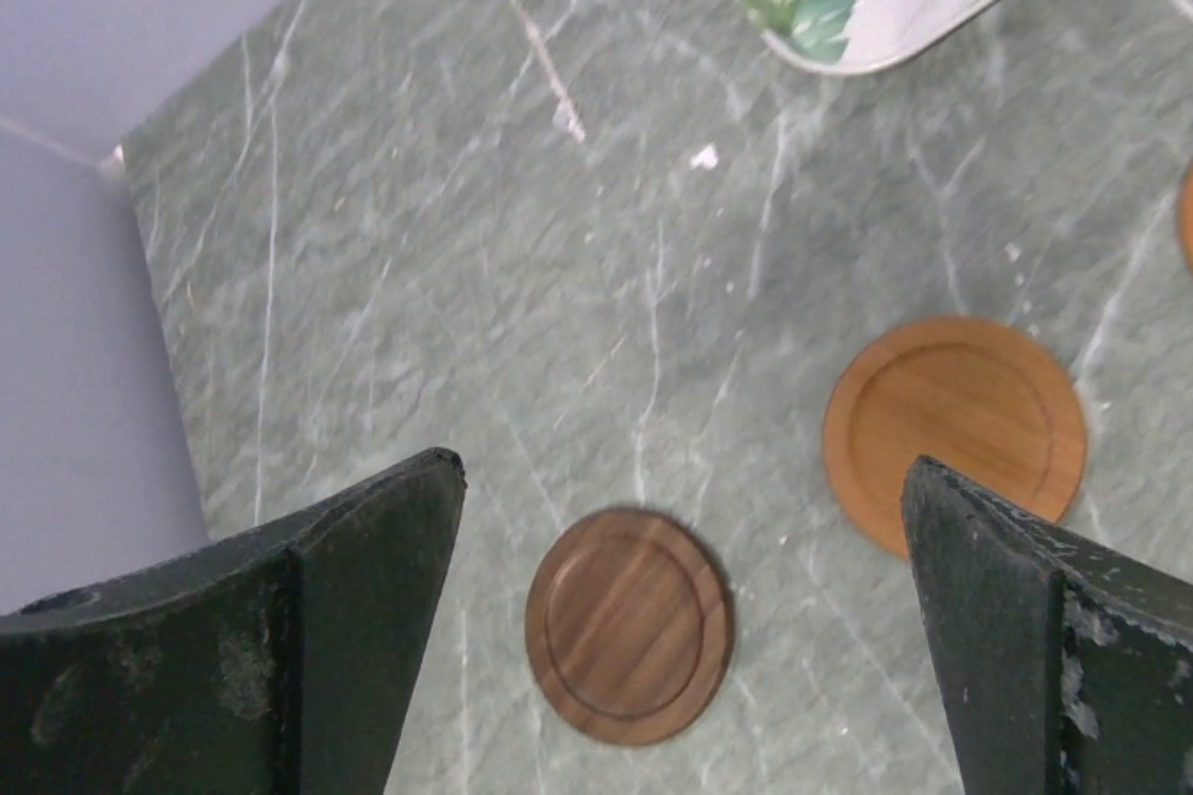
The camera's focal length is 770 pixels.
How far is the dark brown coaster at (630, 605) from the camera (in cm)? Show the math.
Real size: about 8.8 cm
Edges: (551, 550), (707, 706)
Size in pixels = sqrt((707 - 551)^2 + (706 - 550)^2) = 221 px
Depth = focal length * real size / size in pixels = 770 * 8.8 / 221 = 30.7 cm
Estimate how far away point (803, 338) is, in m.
0.303
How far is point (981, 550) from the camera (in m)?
0.106
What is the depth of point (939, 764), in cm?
25.6
